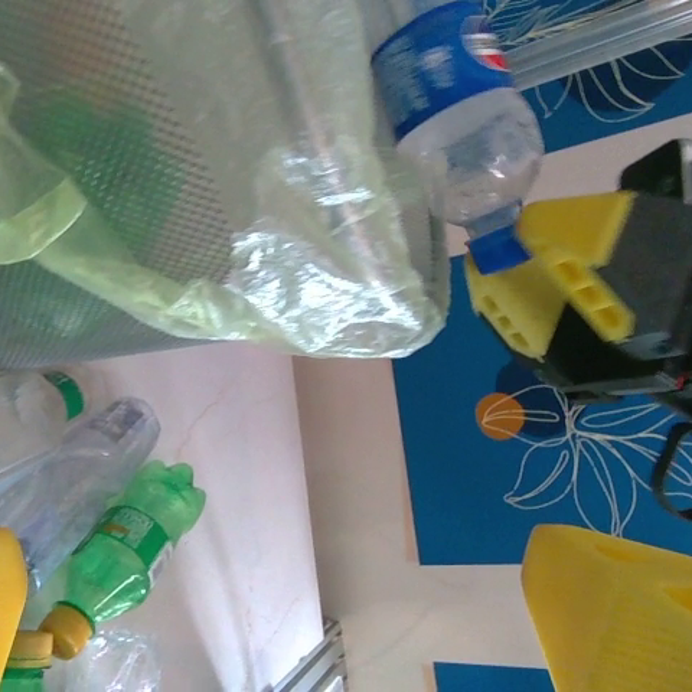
1. Is the blue cap at x=498, y=251 within reach for the gripper fingertips if they can only go 32 centimetres in a straight line? Answer yes or no.
Yes
2. Hey, is the green bottle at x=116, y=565 at most 70 centimetres away from the gripper's fingertips if you measure in a straight line? Answer yes or no.
Yes
